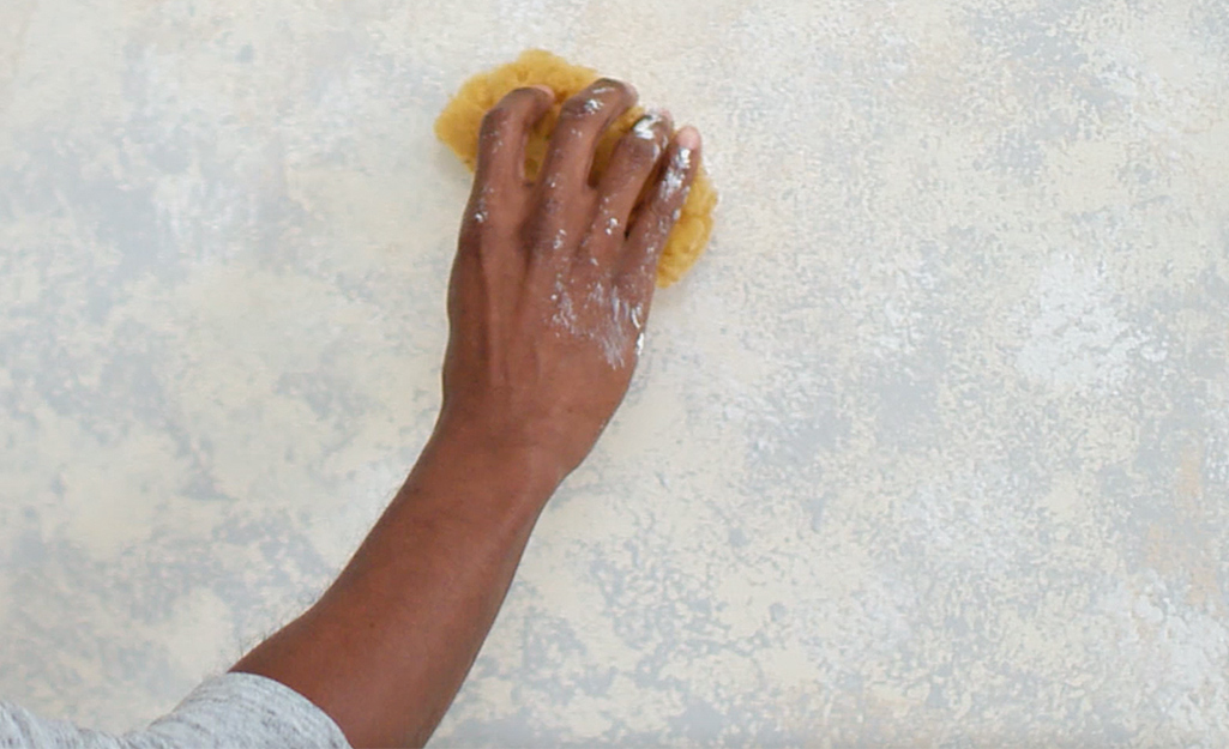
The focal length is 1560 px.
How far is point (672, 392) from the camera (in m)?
0.713
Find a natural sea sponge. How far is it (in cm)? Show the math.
Pixel: (566, 86)
Opposite edges: (470, 79), (708, 234)
Apparent size = sqrt((708 - 470)**2 + (234 - 79)**2) = 284 px
Physical size ~ 13.0 cm
Depth = focal length * physical size / apparent size = 1560 * 13.0 / 284 = 71.4 cm
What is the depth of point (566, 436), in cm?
66.6
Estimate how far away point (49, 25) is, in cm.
74.4
